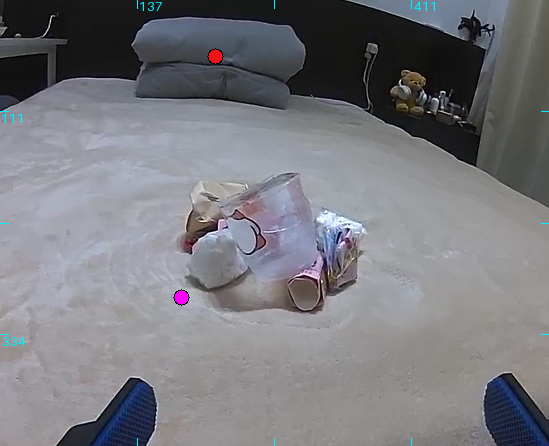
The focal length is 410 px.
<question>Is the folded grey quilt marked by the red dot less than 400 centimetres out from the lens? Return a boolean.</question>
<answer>True</answer>
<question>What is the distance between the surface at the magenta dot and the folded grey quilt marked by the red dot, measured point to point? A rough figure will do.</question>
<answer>139 centimetres</answer>
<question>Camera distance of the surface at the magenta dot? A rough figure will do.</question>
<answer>33 centimetres</answer>
